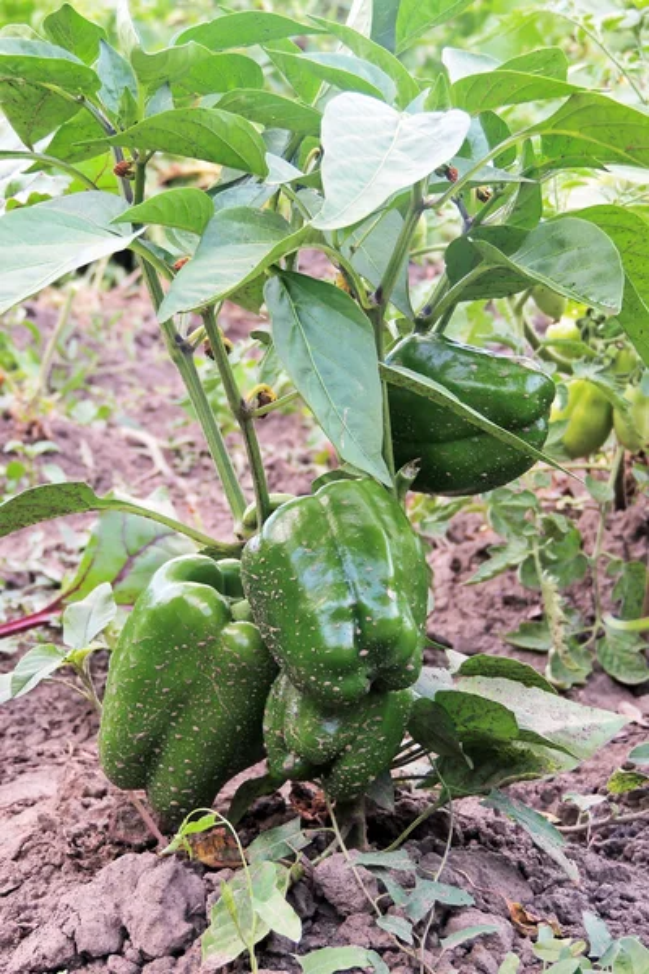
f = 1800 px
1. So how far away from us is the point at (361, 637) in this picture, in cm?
62.3
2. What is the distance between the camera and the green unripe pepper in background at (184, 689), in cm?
68.5
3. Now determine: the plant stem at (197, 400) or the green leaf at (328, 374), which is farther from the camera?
plant stem
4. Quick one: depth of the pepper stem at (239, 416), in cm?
67.3
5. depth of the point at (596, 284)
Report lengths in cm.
61.6
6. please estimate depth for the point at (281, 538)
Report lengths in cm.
64.4
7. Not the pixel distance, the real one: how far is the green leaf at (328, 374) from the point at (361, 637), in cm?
9.3
